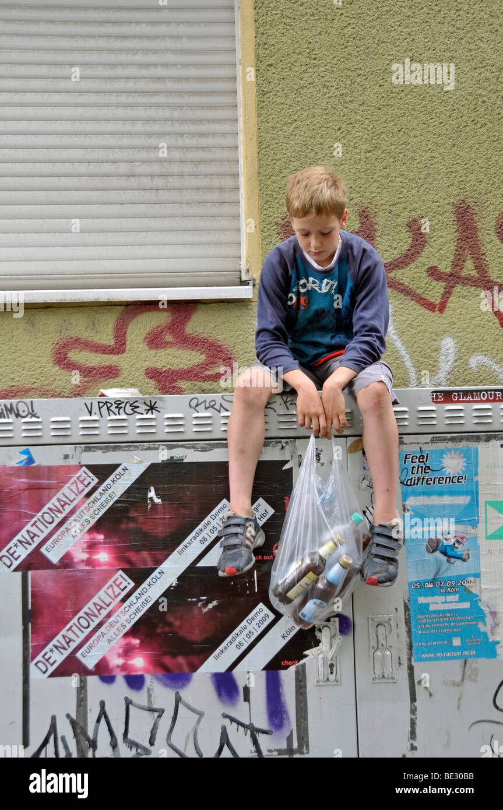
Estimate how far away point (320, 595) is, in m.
2.119
